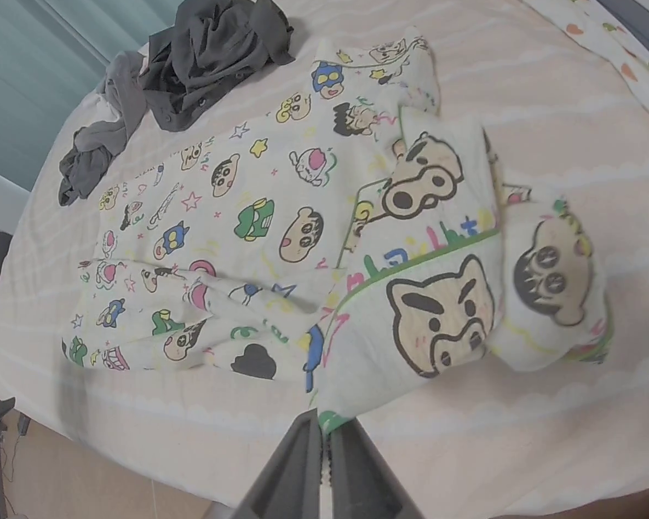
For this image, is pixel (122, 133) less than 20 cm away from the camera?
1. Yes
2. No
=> 2
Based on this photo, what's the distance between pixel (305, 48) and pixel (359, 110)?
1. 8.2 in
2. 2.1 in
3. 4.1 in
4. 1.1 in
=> 1
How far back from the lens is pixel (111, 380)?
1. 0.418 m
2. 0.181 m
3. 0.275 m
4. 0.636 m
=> 3
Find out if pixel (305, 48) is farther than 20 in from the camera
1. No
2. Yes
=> 1
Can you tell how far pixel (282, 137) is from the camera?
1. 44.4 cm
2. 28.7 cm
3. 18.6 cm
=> 2
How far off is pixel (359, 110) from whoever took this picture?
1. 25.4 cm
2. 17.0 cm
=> 1
